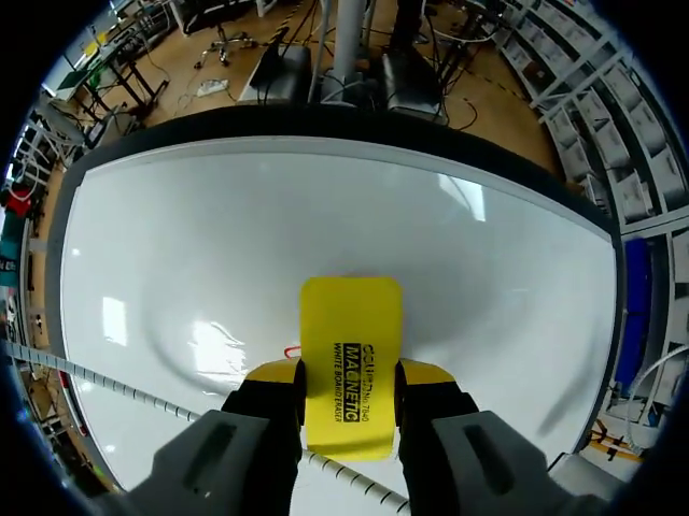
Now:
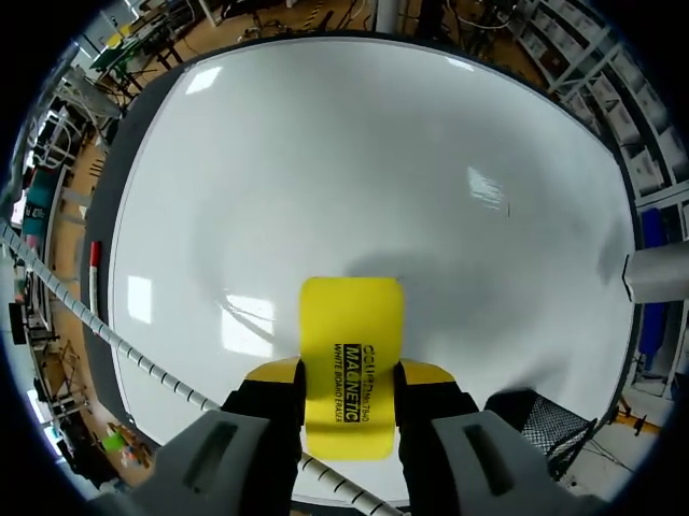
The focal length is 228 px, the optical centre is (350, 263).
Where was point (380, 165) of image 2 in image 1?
hidden
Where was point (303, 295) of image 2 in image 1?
moved
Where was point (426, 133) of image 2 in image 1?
hidden
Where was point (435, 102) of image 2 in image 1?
hidden
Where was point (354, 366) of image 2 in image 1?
moved
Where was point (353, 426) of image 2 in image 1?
moved
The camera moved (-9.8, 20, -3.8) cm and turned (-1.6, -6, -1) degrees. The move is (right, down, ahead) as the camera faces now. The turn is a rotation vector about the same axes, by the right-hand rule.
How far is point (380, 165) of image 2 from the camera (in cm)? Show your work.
In image 1: hidden, so can't triangulate
Estimated depth ≈ 17.4 cm
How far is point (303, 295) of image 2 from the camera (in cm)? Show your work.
In image 1: it moved, so can't triangulate
Estimated depth ≈ 9.7 cm
